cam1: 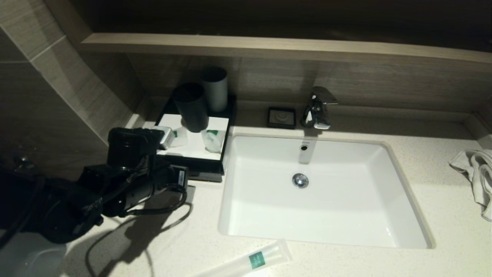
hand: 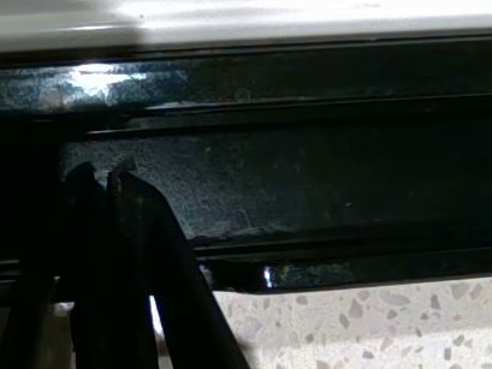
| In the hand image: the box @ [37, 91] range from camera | 9 centimeters. |
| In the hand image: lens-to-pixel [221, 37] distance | 10 centimeters. |
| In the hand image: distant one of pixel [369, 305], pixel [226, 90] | Pixel [369, 305]. |
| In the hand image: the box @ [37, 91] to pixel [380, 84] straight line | 4 centimeters. |
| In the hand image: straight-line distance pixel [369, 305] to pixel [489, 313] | 3 centimeters. |
